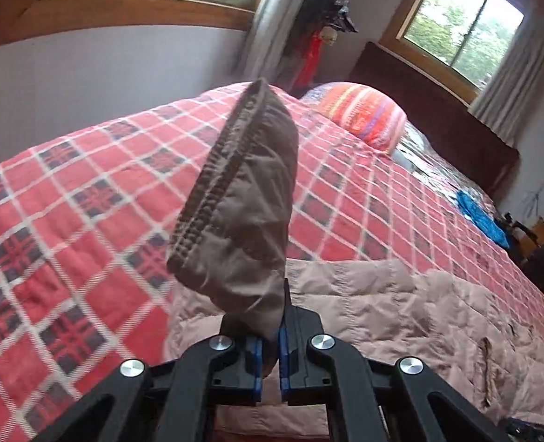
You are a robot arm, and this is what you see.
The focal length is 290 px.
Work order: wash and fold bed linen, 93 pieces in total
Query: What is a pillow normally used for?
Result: It supports the head while someone sleeps or rests.
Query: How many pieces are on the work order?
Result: 93 pieces
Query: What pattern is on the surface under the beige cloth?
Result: Red and white checks
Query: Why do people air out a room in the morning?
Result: Opening the windows lets stale, humid air out and fresh air in.
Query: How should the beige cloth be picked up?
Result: Grip a fold gently, without pulling hard
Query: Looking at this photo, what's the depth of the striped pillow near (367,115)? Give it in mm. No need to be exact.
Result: 1220 mm
